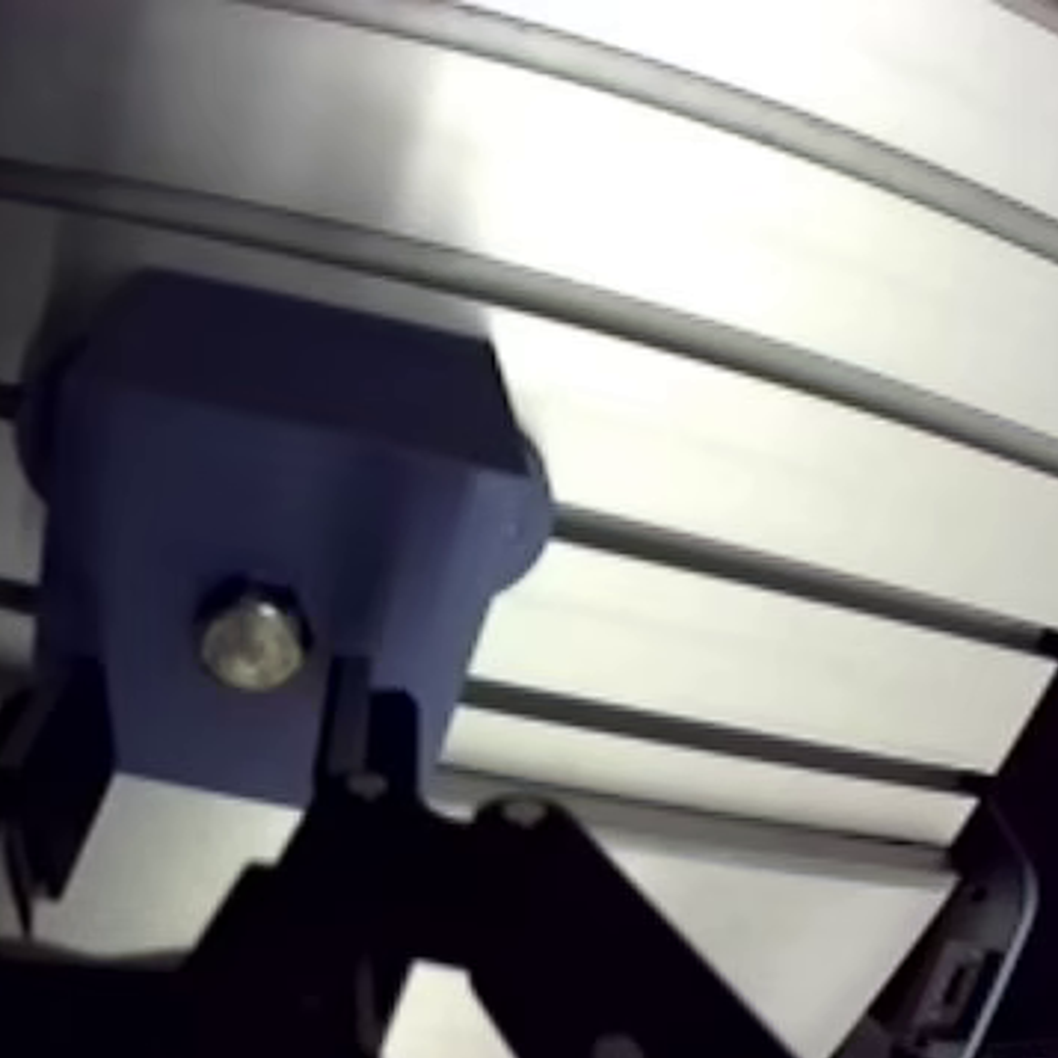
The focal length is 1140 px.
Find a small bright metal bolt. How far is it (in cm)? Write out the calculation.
Location: (253, 632)
Opposite edges: (203, 641), (303, 641)
Size in the image = 303 - 203 = 100 px
Actual size: about 1.6 cm
Depth = focal length * actual size / size in the image = 1140 * 1.6 / 100 = 18.2 cm
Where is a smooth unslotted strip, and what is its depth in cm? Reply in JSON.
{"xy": [315, 117], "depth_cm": 21.3}
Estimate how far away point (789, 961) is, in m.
0.320
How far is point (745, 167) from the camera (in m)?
0.219
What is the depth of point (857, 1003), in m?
0.332
